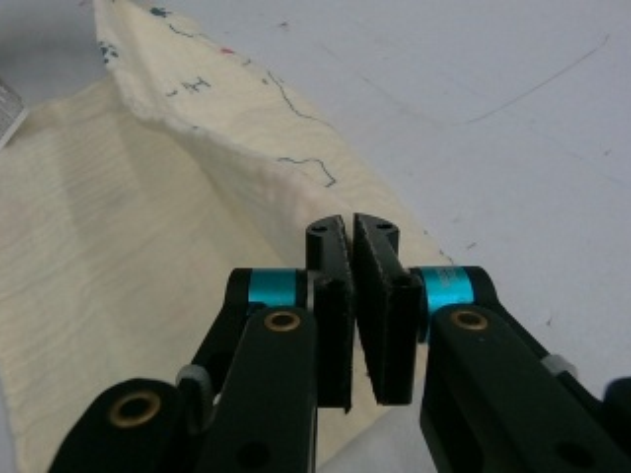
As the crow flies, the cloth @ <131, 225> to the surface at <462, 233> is 16.2 cm.
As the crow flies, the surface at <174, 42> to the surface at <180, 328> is 14.6 cm.
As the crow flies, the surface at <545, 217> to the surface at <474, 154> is 4.7 cm.
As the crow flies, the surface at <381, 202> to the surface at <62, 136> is 21.1 cm.
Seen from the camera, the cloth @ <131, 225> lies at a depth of 21.8 cm.
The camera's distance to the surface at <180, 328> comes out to 18.1 cm.
